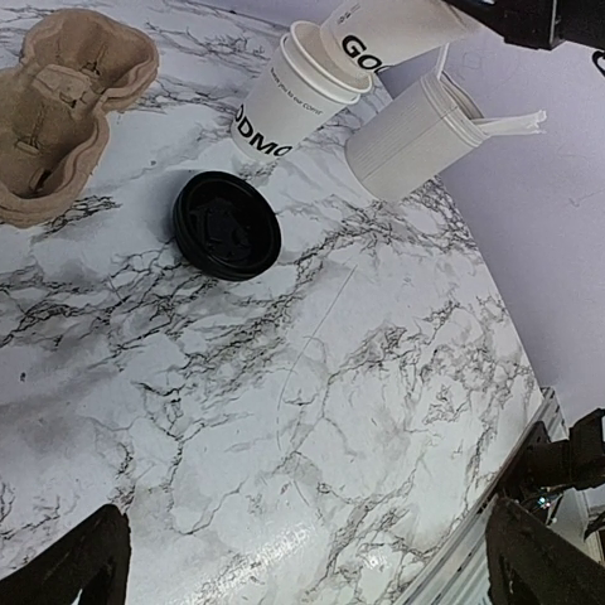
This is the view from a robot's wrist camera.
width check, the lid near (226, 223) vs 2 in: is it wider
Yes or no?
yes
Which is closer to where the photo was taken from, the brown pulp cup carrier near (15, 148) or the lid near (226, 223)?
the brown pulp cup carrier
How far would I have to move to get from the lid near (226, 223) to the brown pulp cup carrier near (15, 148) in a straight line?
175 mm
